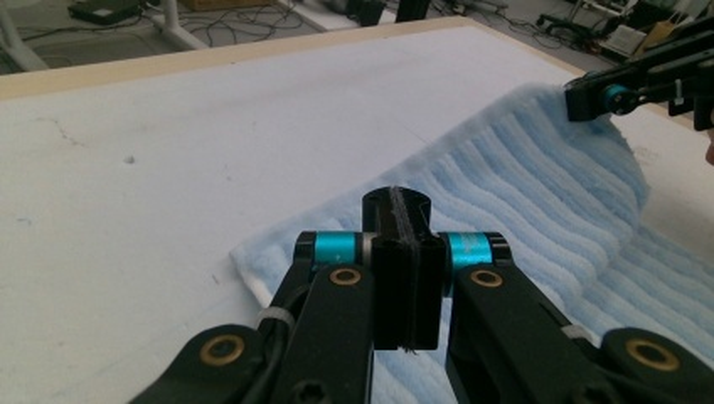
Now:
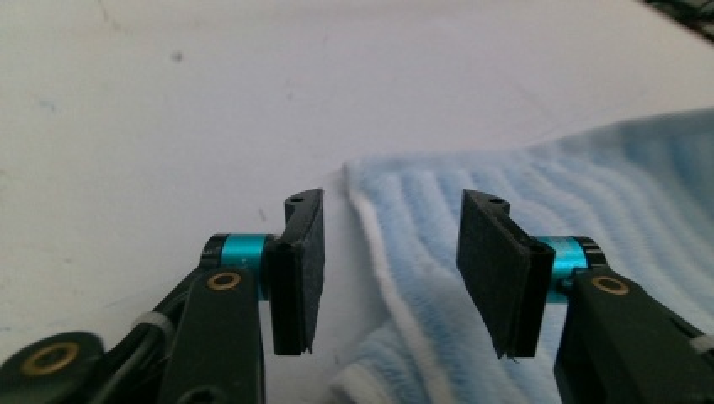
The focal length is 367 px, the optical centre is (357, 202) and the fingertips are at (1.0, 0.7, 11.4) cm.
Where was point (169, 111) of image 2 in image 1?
[128, 208]
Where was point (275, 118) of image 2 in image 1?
[218, 198]
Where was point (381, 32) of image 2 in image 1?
[300, 109]
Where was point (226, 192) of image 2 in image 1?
[184, 266]
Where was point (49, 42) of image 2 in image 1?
[18, 166]
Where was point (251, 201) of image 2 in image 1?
[205, 269]
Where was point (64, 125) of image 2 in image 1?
[41, 234]
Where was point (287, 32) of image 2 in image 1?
[221, 123]
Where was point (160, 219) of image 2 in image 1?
[133, 297]
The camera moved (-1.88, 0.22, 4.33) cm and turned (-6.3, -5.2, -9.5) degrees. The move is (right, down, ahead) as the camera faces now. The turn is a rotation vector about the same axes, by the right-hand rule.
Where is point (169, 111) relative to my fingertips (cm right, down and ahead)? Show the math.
Same point in image 1: (128, 208)
Lens distortion: small
With the camera's turn undone = (128, 208) rotated by (6.3, 5.2, 9.5) degrees = (175, 135)
Shift in y = 135 − 111 = 24 px
Pixels from centre = 135 − 202 = -67 px
Depth = (focal length × move down − pixels from centre × move ahead) ÷ shift = (367 × 0.22 − (-67) × 4.33) ÷ 24 = (80.74 − (-290.11)) ÷ 24 = 370.85 ÷ 24 = 15.5 cm
Right of the camera = (x − centre x) × depth ÷ focal length = (169 − 357) × 15.5 ÷ 367 = -7.9 cm
Down from the camera = (y − centre y) × depth ÷ focal length = (111 − 202) × 15.5 ÷ 367 = -3.8 cm
From the fingertips = (right, down, depth) − fingertips = (-7.9, -3.8, 15.5) − (1.0, 0.7, 11.4) = (-8.9, -4.5, 4.1) cm
Is that point where the fingertips would close? no
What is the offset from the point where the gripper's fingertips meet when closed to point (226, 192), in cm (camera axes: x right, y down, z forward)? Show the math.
Same point in image 1: (184, 266)
Lens distortion: small
With the camera's turn undone = (184, 266) rotated by (6.3, 5.2, 9.5) degrees = (220, 198)
Shift in x = 220 − 226 = -6 px, too small to triangulate
Depth ≈ 13.7 cm
Right of the camera = (x − centre x) × depth ÷ focal length = (226 − 357) × 13.7 ÷ 367 = -4.9 cm
Down from the camera = (y − centre y) × depth ÷ focal length = (192 − 202) × 13.7 ÷ 367 = -0.4 cm
From the fingertips = (right, down, depth) − fingertips = (-4.9, -0.4, 13.7) − (1.0, 0.7, 11.4) = (-5.9, -1.1, 2.3) cm
Is that point where the fingertips would close? no
